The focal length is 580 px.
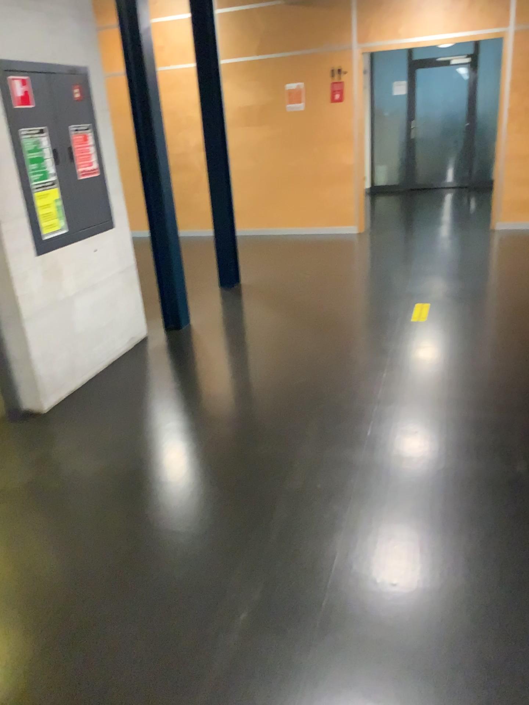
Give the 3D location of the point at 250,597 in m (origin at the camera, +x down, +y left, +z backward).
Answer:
(0.82, 0.04, -1.88)

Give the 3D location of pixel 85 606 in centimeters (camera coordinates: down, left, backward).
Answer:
(86, 58, -191)

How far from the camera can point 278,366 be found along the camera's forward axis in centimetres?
360

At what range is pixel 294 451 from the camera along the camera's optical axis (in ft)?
8.82

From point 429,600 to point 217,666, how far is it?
68cm

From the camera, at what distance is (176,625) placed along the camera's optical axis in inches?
71.1

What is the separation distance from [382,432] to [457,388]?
0.61 meters

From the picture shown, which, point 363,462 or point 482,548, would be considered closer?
point 482,548

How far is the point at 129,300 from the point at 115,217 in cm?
58

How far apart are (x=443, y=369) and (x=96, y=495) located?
79.9 inches

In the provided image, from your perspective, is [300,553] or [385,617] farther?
[300,553]

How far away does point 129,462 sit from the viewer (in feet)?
8.89

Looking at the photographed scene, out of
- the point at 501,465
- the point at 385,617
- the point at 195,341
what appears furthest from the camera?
the point at 195,341

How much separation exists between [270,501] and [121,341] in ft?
6.78

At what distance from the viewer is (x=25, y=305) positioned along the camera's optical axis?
10.0 ft

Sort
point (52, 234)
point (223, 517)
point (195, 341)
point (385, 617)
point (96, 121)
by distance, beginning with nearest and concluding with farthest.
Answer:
point (385, 617) < point (223, 517) < point (52, 234) < point (96, 121) < point (195, 341)

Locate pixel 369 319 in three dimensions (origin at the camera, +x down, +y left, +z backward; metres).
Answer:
(-0.18, -0.77, -4.23)

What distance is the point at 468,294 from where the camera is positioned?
4570 mm

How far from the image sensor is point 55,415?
3227mm

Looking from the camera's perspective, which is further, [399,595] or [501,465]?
[501,465]

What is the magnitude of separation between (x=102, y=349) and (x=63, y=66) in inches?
66.9

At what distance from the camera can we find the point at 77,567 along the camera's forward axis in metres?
2.08

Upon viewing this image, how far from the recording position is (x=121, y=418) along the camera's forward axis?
3137 mm
